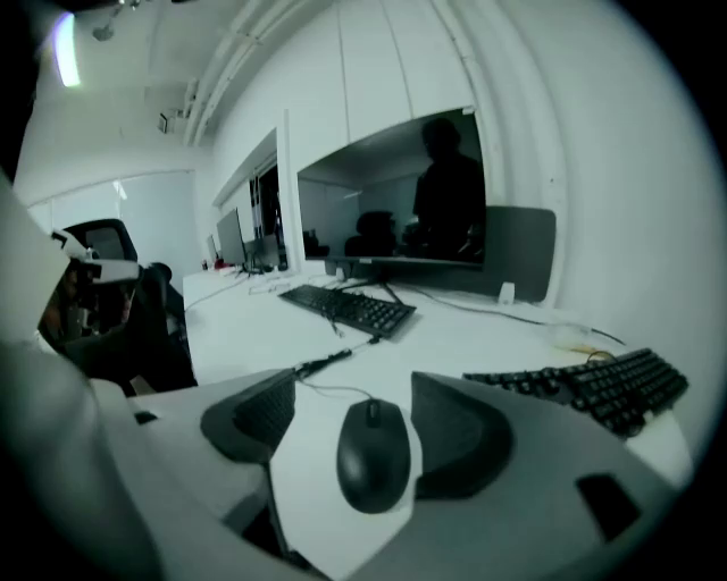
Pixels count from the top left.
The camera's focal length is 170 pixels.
What's the camera's distance to the surface at x=309, y=314 (centimeters)?
Approximately 44 cm.
Compute the depth of the surface at x=496, y=224 in camera coordinates. (Unit: centimeters)
Its depth is about 35 cm.
distance from camera to the surface at x=506, y=317 (centimeters)?
It's about 33 cm away.
The surface at x=419, y=356 and the surface at x=437, y=334: which of them is farther from the lens?
The surface at x=437, y=334 is farther.
From where this photo was taken, how far away is the surface at x=209, y=370 (centimeters)?
About 24 cm.
Could you estimate how far the surface at x=390, y=351 is from the camera (centimeters)?
28 cm or so.
What is the Euclidean distance between the surface at x=419, y=356 and the surface at x=496, y=224 (centimeters)?
Close to 39 cm.
